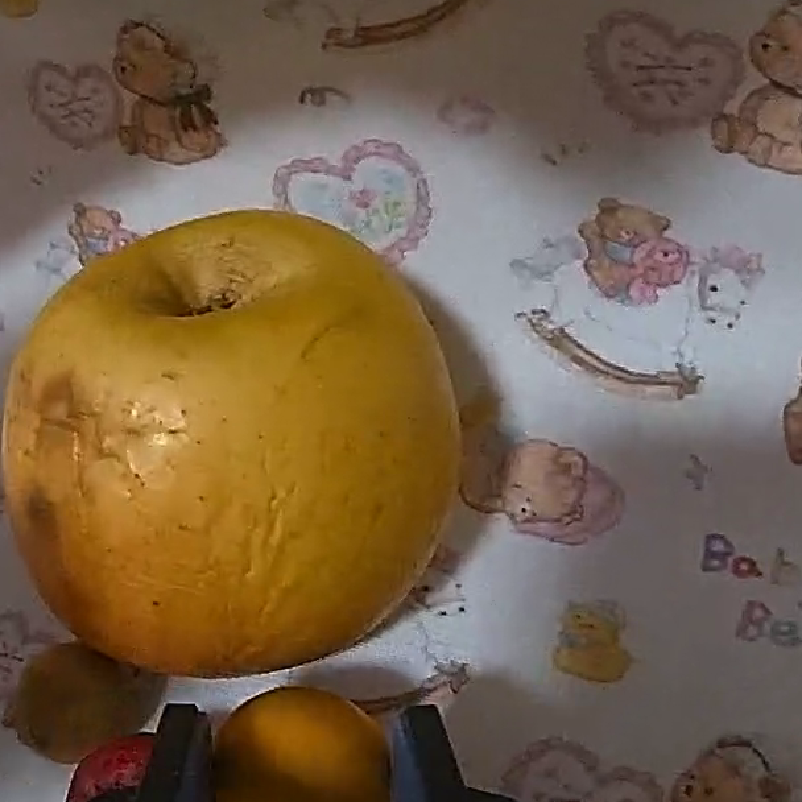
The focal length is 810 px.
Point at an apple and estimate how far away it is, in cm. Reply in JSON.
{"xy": [231, 435], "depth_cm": 11.7}
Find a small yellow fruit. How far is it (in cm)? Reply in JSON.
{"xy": [297, 757], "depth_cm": 12.0}
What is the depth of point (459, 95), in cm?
13.8
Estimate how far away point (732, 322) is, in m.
0.150
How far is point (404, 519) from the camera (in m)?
0.134
